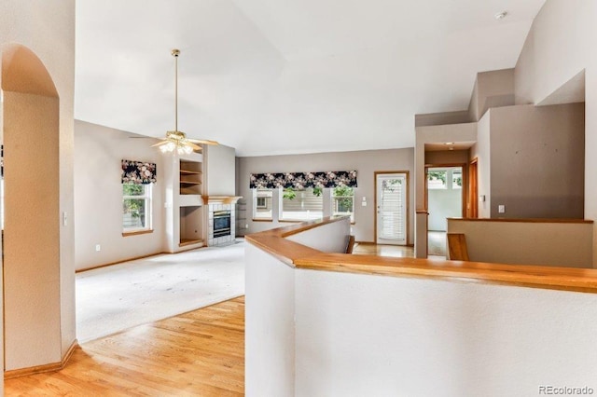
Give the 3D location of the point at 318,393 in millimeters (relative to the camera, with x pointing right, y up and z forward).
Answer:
(74, -721, 1156)

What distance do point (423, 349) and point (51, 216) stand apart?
8.61 feet

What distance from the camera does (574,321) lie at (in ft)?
2.85

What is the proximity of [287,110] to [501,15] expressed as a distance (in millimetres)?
4214

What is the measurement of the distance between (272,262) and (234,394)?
1258 millimetres

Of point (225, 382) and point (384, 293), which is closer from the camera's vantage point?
point (384, 293)

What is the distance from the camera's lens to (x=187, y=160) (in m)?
7.76

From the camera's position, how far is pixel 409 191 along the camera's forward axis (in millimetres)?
8125

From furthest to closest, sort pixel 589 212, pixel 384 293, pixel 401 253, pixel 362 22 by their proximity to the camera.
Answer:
pixel 401 253
pixel 362 22
pixel 589 212
pixel 384 293

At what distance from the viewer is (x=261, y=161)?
970cm

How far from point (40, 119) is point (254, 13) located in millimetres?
2916

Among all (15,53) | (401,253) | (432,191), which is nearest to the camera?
(15,53)

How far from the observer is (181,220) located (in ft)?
27.0

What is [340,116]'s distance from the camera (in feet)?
23.5

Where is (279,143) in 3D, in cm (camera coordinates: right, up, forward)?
(-53, 155, 873)

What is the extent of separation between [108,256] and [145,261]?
2.11ft

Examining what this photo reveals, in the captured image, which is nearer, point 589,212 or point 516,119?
point 589,212

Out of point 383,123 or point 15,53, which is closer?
point 15,53

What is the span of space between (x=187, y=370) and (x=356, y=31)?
4573mm

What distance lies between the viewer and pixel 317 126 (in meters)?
7.66

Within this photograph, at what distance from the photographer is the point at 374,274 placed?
42.2 inches

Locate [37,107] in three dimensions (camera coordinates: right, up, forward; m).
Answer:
(-1.92, 0.67, 2.31)

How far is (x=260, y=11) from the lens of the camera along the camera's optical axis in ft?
13.4
